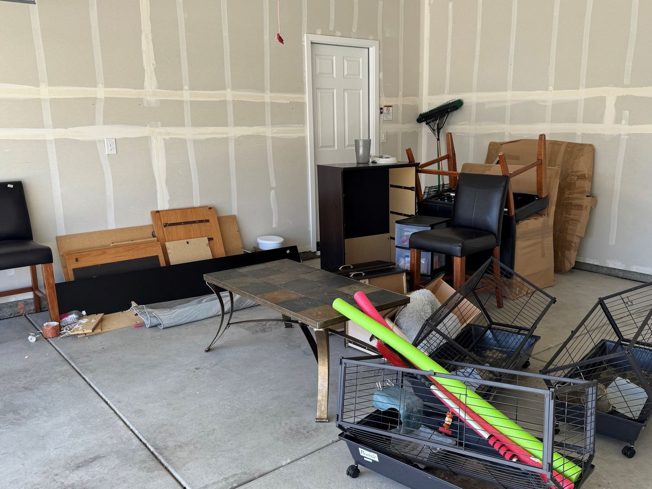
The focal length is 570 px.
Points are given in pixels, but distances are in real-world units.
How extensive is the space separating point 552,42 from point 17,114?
448 centimetres

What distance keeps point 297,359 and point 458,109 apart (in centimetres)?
378

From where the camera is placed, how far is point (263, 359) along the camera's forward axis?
11.2ft

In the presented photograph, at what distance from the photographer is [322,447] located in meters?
2.47

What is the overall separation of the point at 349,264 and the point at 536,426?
2294 millimetres

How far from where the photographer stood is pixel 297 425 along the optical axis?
2661mm

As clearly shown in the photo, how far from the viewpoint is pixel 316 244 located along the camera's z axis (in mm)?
5780

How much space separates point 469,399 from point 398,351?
1.02ft

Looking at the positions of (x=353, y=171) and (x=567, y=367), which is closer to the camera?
(x=567, y=367)

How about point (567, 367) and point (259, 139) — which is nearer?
point (567, 367)

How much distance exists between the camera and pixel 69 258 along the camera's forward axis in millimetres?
4367

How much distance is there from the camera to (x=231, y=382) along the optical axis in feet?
10.3

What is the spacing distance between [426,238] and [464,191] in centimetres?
58

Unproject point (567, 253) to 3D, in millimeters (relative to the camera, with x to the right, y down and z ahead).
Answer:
(2189, 78, 5026)

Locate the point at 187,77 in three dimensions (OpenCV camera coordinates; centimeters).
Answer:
(-115, -139, 488)

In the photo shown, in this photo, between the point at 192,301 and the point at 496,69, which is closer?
the point at 192,301

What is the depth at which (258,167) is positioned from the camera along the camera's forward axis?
17.5 feet

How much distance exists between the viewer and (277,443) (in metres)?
2.51

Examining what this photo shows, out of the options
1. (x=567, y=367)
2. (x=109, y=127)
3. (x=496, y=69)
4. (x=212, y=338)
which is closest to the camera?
(x=567, y=367)

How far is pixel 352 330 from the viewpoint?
11.1 ft

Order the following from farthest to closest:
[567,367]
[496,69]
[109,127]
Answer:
1. [496,69]
2. [109,127]
3. [567,367]

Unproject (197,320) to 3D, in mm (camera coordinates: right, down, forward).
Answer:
(-925, 549, 4163)

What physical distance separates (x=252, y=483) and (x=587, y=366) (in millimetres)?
1705
